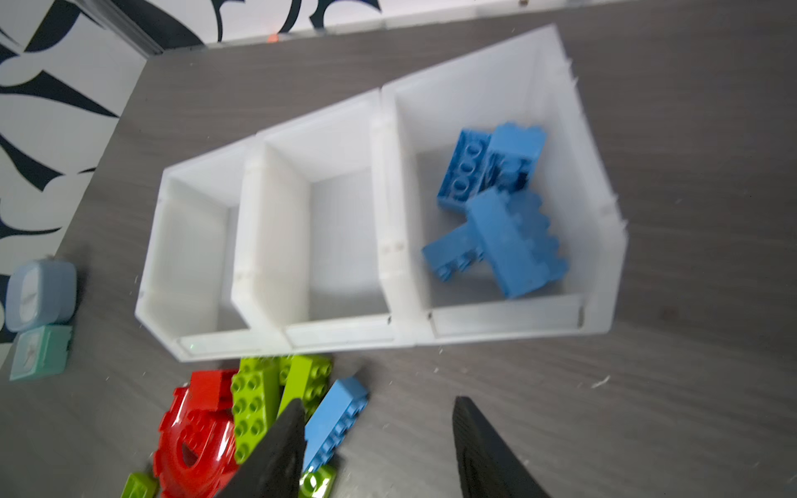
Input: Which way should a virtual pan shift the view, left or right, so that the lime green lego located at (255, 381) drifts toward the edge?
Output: right
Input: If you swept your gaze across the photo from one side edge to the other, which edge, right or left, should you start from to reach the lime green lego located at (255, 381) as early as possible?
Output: left
